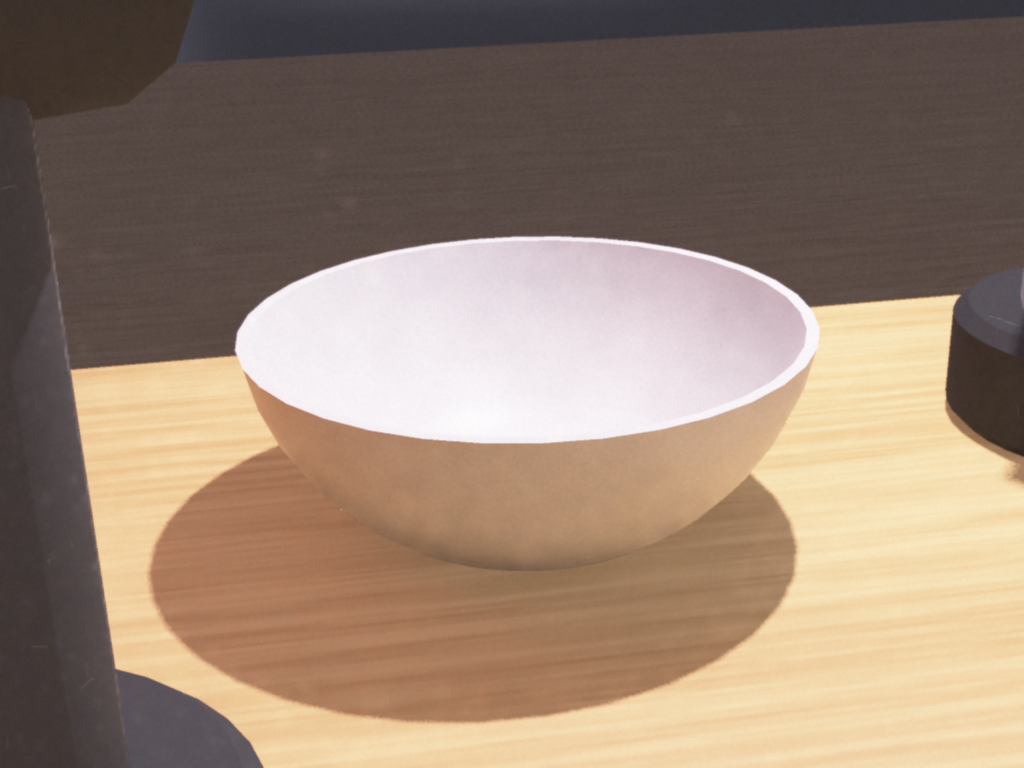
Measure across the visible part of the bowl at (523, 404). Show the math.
Actual span ≈ 12.7 cm
Edges: (256, 404), (795, 404)
Span in the image = 795 - 256 = 539 px
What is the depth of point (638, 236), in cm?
267.8
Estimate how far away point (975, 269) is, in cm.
246.1
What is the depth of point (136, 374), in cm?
49.7
